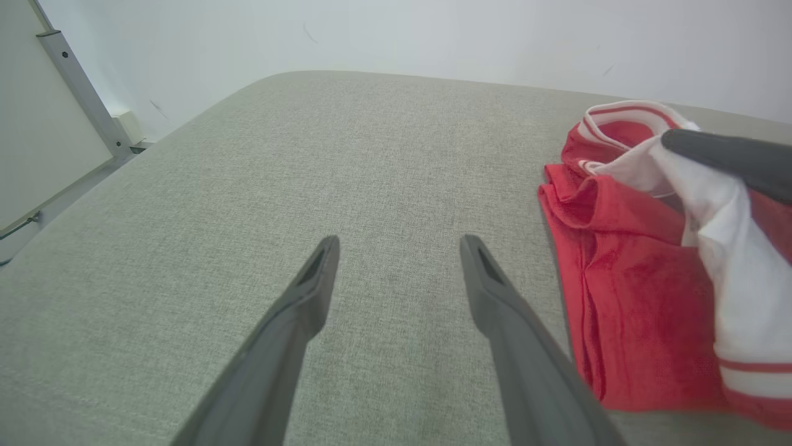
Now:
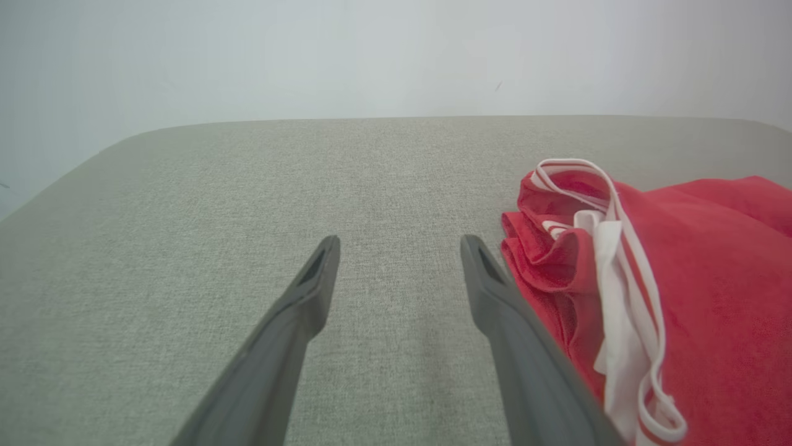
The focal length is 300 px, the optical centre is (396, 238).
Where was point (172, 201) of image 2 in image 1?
[334, 119]
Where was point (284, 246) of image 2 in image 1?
[430, 160]
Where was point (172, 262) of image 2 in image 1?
[345, 158]
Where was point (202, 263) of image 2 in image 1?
[368, 161]
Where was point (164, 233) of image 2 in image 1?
[333, 138]
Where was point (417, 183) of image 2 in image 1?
[539, 133]
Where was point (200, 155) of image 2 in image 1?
[347, 91]
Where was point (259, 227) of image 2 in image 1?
[408, 144]
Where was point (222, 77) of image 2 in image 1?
[351, 33]
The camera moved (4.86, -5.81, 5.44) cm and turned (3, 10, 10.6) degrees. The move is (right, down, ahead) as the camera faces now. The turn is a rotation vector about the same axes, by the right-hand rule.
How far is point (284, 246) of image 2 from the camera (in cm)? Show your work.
In image 1: (430, 160)
Lens distortion: small
Corrected for the turn = (430, 160) rotated by (-3, -10, -10.6) degrees = (364, 177)
Shift in x = 364 - 284 = 80 px
Pixels from centre = 364 - 396 = -32 px
Depth = (focal length * move right - pixels from centre * move ahead) / shift = (300 * 4.86 - (-32) * 5.44) / 80 = (1458 - (-174.08)) / 80 = 1632.08 / 80 = 20.4 cm
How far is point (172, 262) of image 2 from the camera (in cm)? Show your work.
In image 1: (345, 158)
Lens distortion: small
Corrected for the turn = (345, 158) rotated by (-3, -10, -10.6) degrees = (277, 187)
Shift in x = 277 - 172 = 105 px
Pixels from centre = 277 - 396 = -119 px
Depth = (focal length * move right - pixels from centre * move ahead) / shift = (300 * 4.86 - (-119) * 5.44) / 105 = (1458 - (-647.36)) / 105 = 2105.36 / 105 = 20.1 cm
